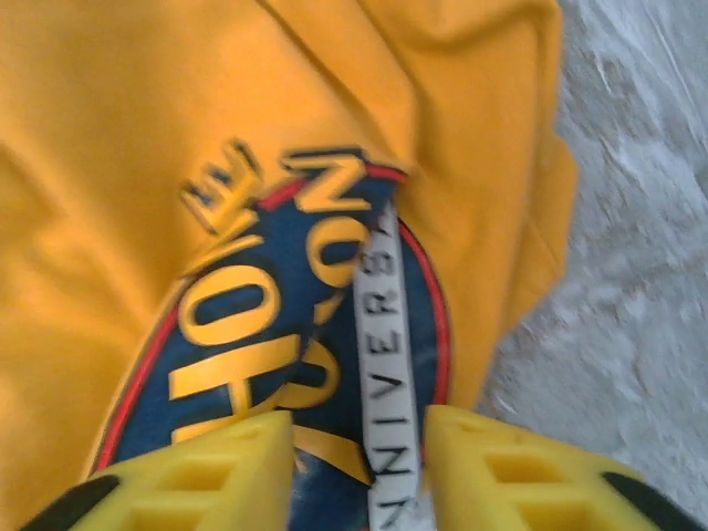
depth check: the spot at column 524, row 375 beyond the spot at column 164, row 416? yep
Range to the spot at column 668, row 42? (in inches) around 9.2 inches
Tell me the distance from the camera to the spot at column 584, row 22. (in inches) around 9.0 inches
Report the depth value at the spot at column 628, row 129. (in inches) around 8.6 inches
